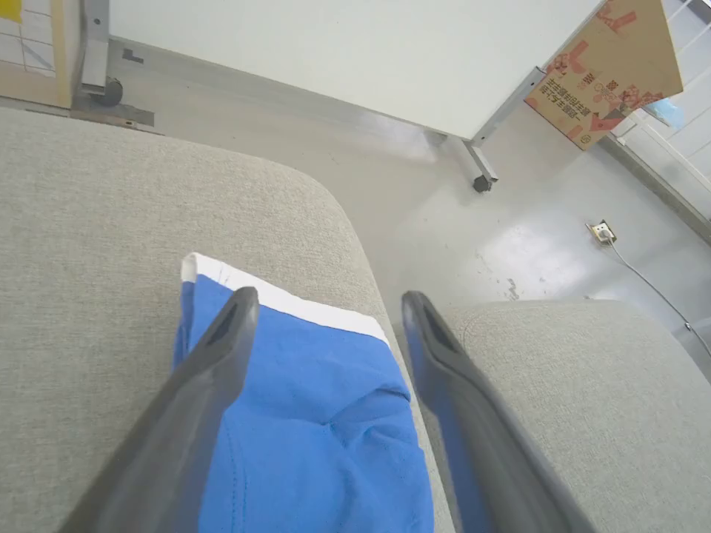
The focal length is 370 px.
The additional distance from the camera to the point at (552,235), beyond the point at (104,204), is 112.8 centimetres.
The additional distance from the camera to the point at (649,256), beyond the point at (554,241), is 36.6 centimetres.
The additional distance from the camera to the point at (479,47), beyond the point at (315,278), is 69.7 centimetres.
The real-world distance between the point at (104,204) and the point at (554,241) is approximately 139.6 centimetres.
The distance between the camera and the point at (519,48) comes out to 102.4 centimetres.
